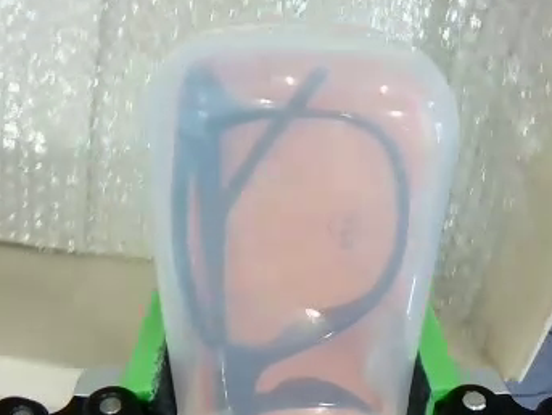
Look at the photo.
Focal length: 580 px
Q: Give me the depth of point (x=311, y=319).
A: approximately 4.7 in
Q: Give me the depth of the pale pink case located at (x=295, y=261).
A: approximately 4.5 in
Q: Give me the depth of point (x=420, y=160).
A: approximately 4.3 in
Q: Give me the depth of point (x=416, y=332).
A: approximately 4.8 in
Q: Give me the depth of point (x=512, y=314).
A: approximately 11.1 in
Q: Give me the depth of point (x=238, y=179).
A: approximately 4.3 in
